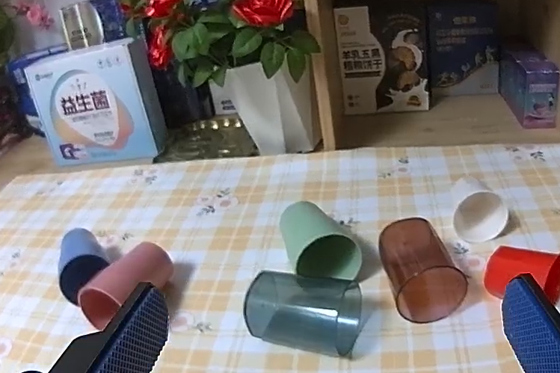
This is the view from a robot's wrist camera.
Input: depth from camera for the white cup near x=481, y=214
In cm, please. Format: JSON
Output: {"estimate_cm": 51.6}
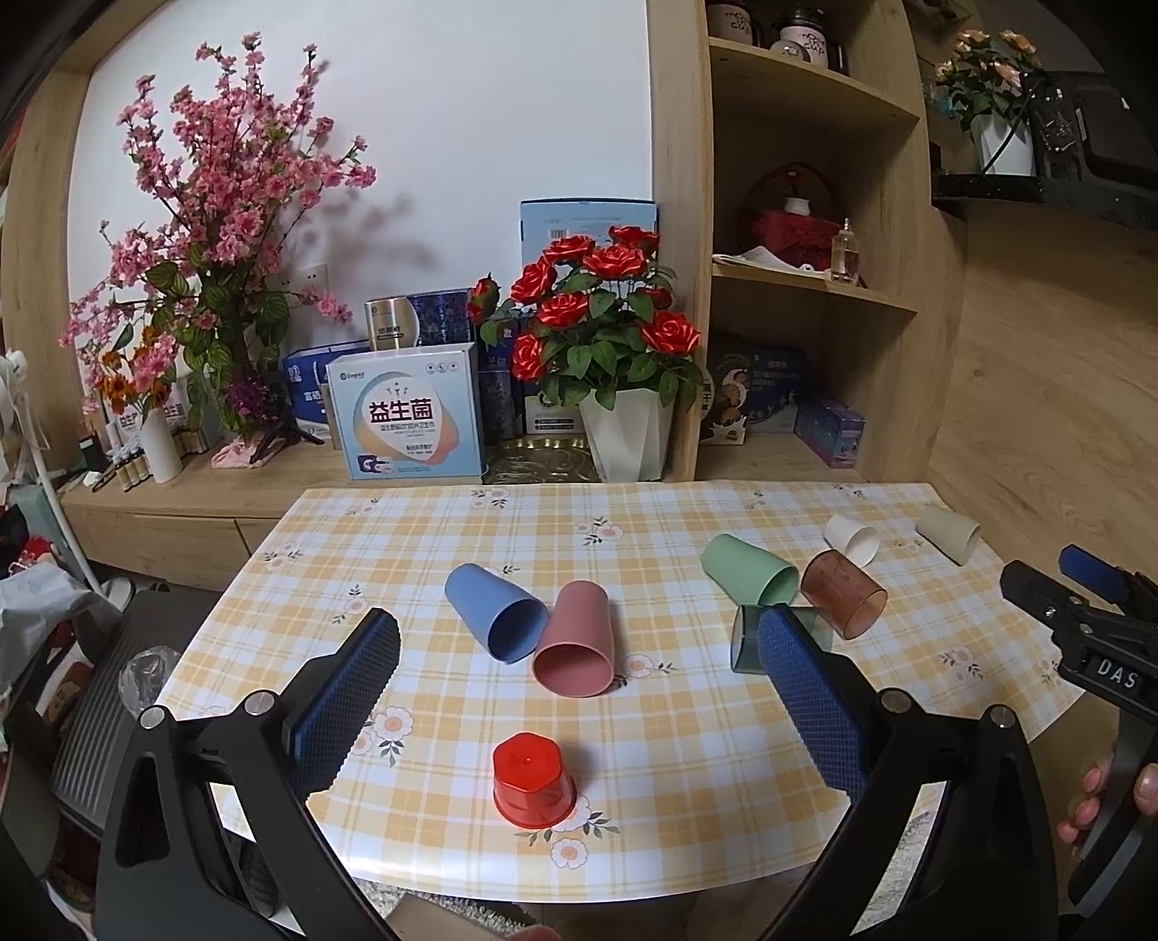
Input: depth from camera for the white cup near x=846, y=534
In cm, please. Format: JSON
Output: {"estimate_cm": 50.3}
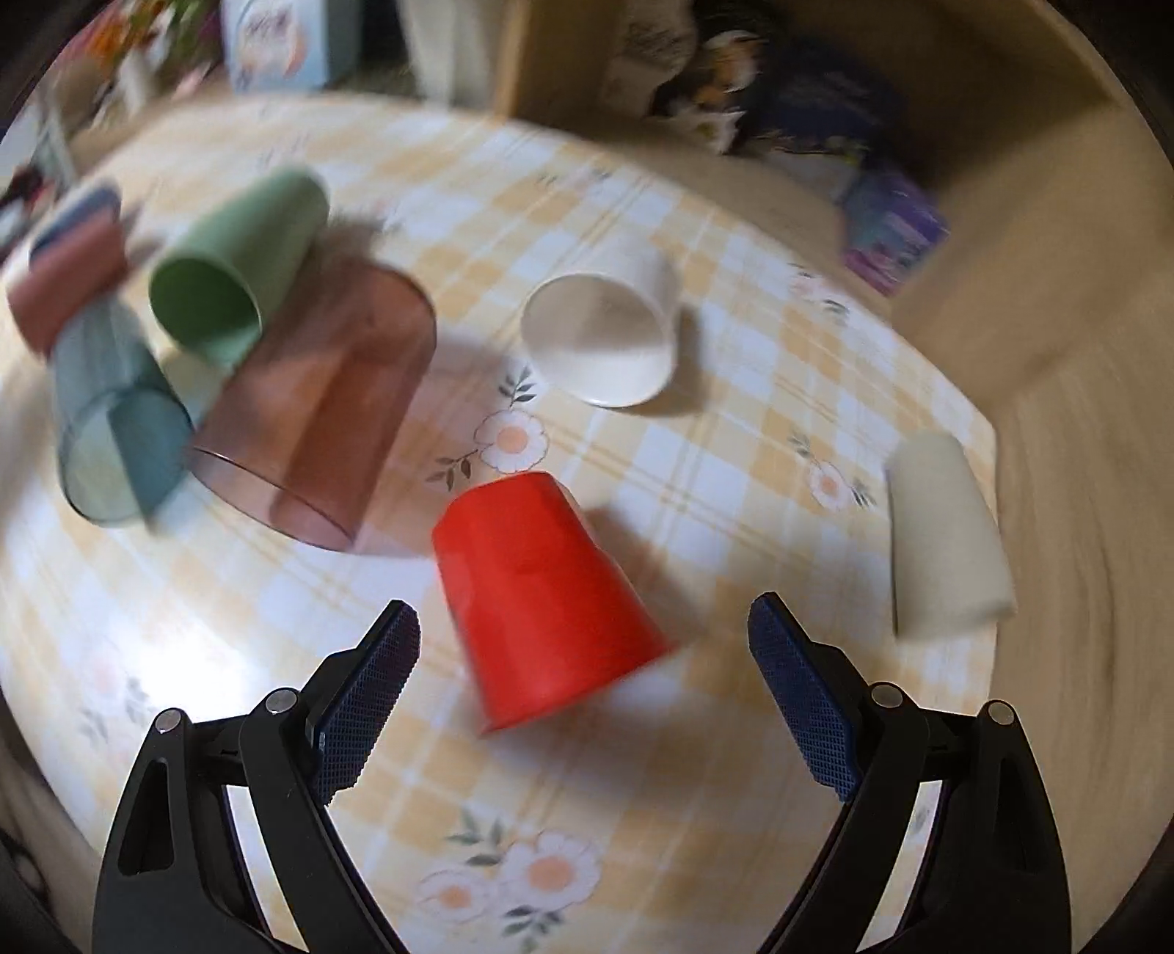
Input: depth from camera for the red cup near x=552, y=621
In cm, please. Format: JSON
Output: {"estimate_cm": 11.0}
